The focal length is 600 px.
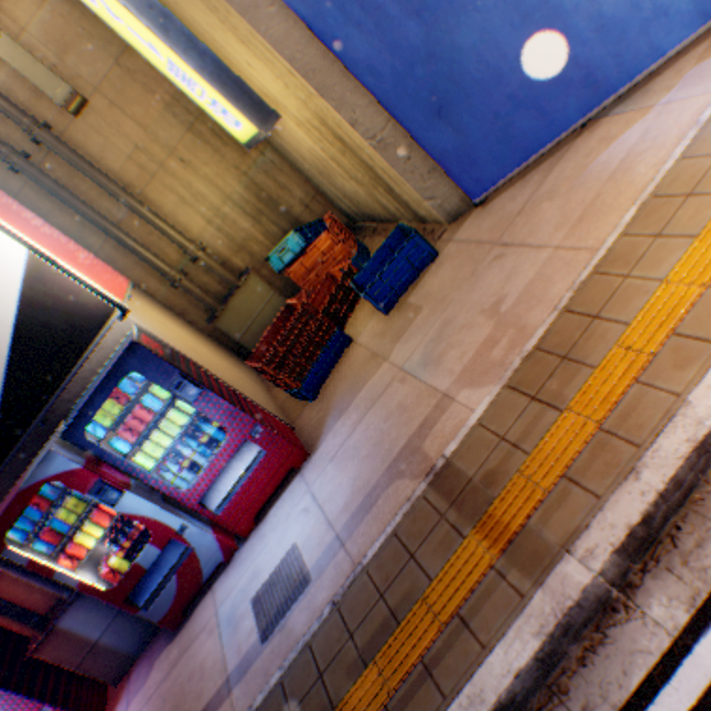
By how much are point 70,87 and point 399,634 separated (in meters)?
8.55

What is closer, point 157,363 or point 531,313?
point 531,313

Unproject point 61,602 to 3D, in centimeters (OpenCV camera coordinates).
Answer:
(-320, 271, 647)

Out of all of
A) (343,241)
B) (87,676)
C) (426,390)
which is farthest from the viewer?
(343,241)

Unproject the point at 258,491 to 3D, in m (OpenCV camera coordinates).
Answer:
(-0.99, 1.43, 6.15)

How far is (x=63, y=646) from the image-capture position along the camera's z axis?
249 inches

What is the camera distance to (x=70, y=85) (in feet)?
28.9

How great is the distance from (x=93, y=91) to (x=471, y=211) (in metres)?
5.78

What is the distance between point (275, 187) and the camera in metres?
9.99

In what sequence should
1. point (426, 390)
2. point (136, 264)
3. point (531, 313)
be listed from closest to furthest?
point (531, 313) → point (426, 390) → point (136, 264)

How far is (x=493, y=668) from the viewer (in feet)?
9.70

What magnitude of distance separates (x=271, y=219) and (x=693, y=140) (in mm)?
6796

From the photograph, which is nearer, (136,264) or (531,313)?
(531,313)

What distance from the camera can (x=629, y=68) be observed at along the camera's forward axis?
17.8ft

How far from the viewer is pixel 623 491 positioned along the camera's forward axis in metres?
3.03

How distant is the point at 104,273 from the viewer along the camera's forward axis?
755 centimetres

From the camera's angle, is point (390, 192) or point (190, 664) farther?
point (390, 192)

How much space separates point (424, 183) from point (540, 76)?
1.66m

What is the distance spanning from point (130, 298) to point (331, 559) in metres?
4.43

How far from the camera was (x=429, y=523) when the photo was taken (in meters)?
4.08

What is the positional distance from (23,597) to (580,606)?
6.15 meters

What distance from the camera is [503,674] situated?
2.89 metres

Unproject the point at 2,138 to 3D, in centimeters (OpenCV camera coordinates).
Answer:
(-481, -292, 878)
